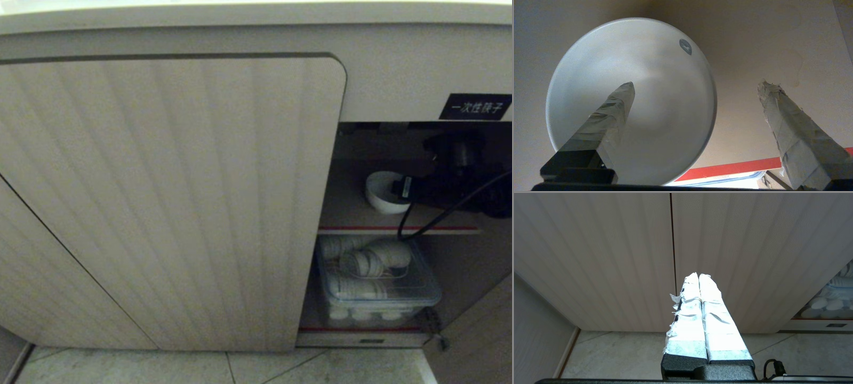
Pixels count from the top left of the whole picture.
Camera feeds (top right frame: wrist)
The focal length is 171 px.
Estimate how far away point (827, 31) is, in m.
0.170
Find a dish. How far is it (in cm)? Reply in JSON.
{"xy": [662, 106], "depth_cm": 16.1}
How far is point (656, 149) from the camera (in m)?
0.139
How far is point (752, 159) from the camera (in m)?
0.161
